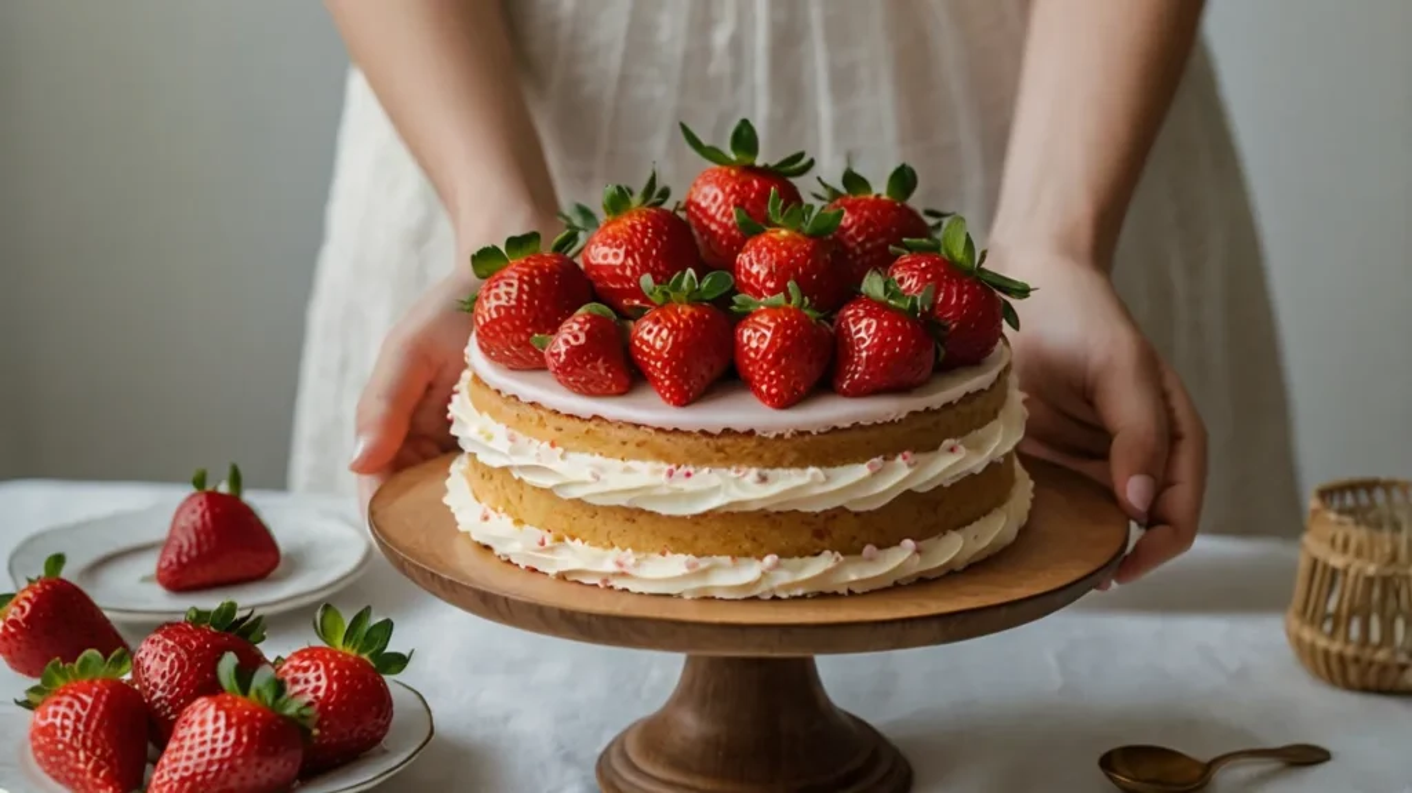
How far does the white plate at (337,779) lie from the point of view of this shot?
Approx. 87.7 cm.

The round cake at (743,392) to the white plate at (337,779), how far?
Approx. 19.4 cm.

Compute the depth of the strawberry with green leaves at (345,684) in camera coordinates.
Approx. 88.3 cm.

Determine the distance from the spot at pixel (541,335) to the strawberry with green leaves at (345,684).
Approx. 14.3 cm.

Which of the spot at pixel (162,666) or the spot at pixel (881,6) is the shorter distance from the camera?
The spot at pixel (162,666).

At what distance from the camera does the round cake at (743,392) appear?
Approx. 91.4 cm.

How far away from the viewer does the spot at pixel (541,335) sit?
Approx. 92.8 cm.

